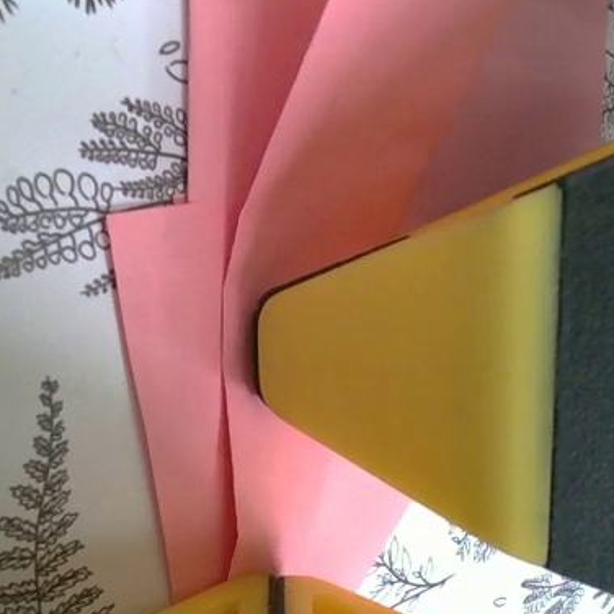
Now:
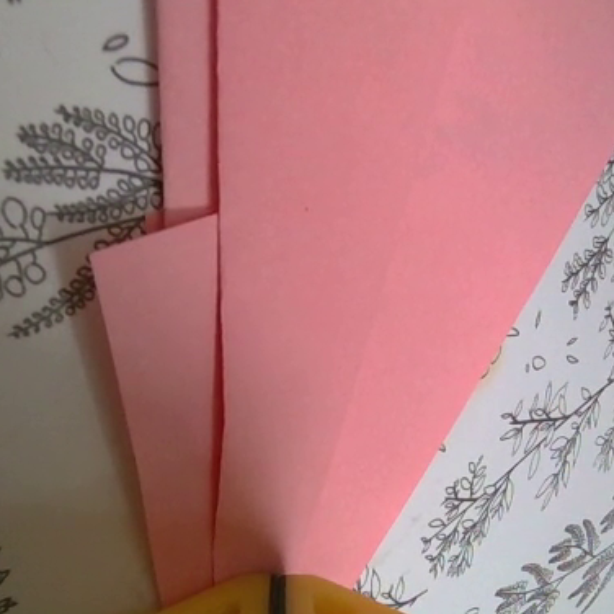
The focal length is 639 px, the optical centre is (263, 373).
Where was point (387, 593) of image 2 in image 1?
[418, 572]
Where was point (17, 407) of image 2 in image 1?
[87, 359]
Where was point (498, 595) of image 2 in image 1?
[524, 586]
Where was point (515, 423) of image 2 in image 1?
hidden
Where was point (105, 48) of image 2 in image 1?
[161, 51]
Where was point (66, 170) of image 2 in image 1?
[129, 152]
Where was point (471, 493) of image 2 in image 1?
hidden
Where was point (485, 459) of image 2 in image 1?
hidden
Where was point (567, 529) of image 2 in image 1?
hidden
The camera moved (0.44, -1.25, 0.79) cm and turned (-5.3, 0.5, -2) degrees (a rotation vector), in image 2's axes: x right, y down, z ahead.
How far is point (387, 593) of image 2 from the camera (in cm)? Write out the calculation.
Match in image 1: (418, 572)
Lens distortion: small
With the camera's turn undone = (418, 572) rotated by (5.3, -0.5, 2) degrees = (403, 513)
Parallax in y = 513 - 593 = -80 px
Pixels from centre = 513 - 373 = 140 px
Depth = (focal length * move down - pixels from centre * move ahead) / parallax = (639 * (-1.25) - 140 * 0.79) / (-80) = (-798.75 - 110.6) / (-80) = -909.35 / (-80) = 11.4 cm
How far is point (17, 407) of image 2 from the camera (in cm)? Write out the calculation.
Match in image 1: (87, 359)
Lens distortion: small
With the camera's turn undone = (87, 359) rotated by (5.3, -0.5, 2) degrees = (81, 293)
Parallax in y = 293 - 407 = -114 px
Pixels from centre = 293 - 373 = -80 px
Depth = (focal length * move down - pixels from centre * move ahead) / parallax = (639 * (-1.25) - (-80) * 0.79) / (-114) = (-798.75 - (-63.2)) / (-114) = -735.55 / (-114) = 6.5 cm
